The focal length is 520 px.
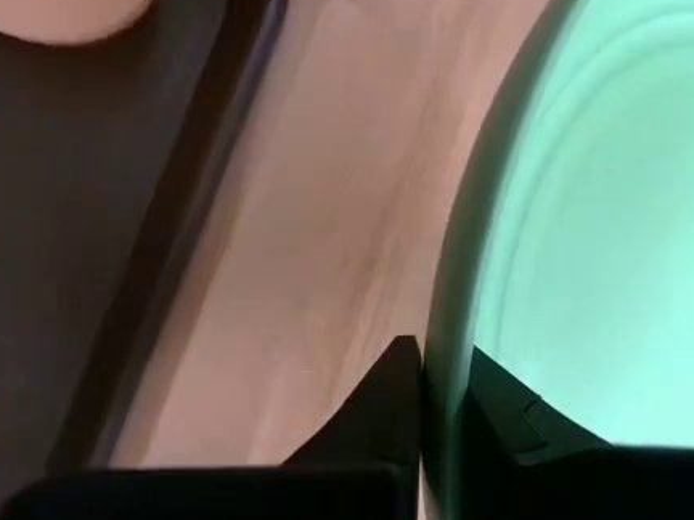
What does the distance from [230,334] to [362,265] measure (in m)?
0.069

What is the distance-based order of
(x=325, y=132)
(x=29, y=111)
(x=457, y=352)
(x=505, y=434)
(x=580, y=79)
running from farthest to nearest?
1. (x=325, y=132)
2. (x=29, y=111)
3. (x=580, y=79)
4. (x=457, y=352)
5. (x=505, y=434)

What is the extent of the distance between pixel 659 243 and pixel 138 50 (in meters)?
0.200

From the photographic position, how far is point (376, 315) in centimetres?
25.3

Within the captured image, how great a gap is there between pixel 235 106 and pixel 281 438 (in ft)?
0.475

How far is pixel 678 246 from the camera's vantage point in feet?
0.462

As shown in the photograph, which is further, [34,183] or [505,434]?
[34,183]

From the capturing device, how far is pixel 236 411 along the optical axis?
22.8 centimetres

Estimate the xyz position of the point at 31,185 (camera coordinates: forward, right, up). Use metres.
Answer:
(0.198, -0.117, 0.028)

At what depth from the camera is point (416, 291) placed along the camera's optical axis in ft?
0.858

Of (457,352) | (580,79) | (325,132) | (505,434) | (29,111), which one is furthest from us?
(325,132)

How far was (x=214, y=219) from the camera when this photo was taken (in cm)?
22.6

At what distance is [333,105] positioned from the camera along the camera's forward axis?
0.798 feet

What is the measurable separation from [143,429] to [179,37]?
0.160 meters

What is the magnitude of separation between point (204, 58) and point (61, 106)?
0.191ft

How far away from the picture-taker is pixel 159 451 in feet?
0.710

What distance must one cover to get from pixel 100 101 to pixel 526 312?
177mm

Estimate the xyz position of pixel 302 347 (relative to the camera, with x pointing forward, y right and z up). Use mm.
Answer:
(239, -20, -40)

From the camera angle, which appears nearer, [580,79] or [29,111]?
[580,79]

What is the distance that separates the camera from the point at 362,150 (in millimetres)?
249

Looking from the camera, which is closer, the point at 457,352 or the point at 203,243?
the point at 457,352

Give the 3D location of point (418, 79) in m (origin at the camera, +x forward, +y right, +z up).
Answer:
(0.260, 0.036, 0.091)

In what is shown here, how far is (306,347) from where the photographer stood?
240mm
